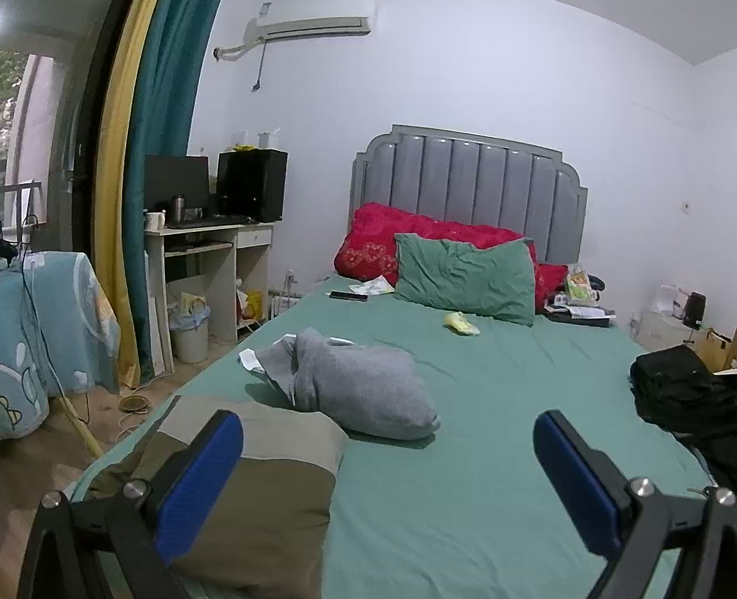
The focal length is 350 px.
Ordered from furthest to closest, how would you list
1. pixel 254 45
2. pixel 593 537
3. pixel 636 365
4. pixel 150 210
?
pixel 254 45, pixel 150 210, pixel 636 365, pixel 593 537

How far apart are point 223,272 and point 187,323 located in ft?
1.370

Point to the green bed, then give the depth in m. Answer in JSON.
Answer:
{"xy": [475, 492], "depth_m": 0.473}

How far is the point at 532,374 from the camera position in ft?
2.969

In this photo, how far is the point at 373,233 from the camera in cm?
176.1

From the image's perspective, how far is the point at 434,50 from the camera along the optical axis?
6.021 ft

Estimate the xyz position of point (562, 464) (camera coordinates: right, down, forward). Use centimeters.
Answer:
(5.9, 5.1, 8.6)

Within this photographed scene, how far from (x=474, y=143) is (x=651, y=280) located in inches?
64.99

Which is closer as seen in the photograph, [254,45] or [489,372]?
[489,372]

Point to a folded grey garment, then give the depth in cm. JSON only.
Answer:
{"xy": [362, 385], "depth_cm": 59.3}

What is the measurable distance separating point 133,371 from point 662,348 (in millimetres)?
3180

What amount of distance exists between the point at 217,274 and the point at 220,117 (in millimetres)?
1217

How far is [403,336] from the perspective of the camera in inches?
43.65

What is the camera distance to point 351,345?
2.180 ft

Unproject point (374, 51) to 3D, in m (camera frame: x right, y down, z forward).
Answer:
(0.019, -1.670, 1.908)

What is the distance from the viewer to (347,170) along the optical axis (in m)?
2.130

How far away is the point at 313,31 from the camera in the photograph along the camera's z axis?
190.5 centimetres

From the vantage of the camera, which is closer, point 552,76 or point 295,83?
point 552,76

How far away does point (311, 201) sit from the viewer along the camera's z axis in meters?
2.214
